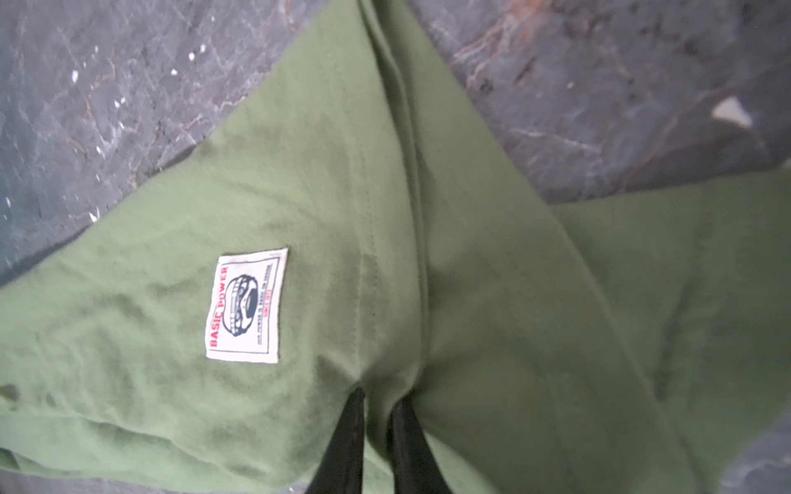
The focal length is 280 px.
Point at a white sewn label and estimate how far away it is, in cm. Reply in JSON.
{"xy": [246, 306], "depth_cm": 11.6}
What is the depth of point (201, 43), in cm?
12.0
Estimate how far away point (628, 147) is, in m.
0.08
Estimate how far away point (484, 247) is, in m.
0.09
